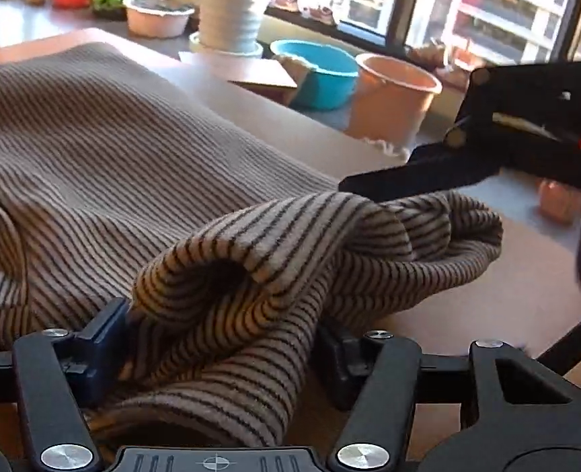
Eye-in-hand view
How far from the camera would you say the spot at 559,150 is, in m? 0.16 m
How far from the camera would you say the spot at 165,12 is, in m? 2.10 m
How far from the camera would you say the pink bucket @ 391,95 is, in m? 1.57 m
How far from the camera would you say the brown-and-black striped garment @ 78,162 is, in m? 0.21 m
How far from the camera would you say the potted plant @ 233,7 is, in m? 1.82 m
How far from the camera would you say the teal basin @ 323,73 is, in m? 1.71 m
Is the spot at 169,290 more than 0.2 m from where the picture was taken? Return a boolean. false
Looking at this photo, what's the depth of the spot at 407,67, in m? 1.69 m
